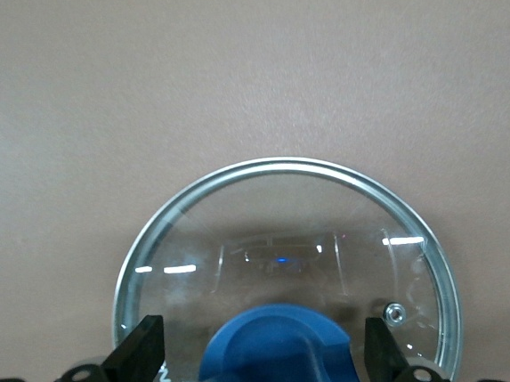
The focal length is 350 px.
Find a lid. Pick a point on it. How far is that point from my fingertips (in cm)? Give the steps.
Where the fingertips would meet: pixel (265, 324), depth ≈ 16.4 cm
Lid: pixel (303, 231), depth ≈ 17.4 cm
Forward = object depth - fingertip depth = 17.4 - 16.4 = 1.0 cm
Right of the fingertips ≈ 1.9 cm
Down from the fingertips ≈ -4.3 cm
Straight-line distance = √(forward² + right² + down²) = √(1.0² + 1.9² + (-4.3)²) = 4.8 cm
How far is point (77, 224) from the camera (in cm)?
17.8
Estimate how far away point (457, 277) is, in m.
0.174
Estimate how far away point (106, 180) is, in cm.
17.7
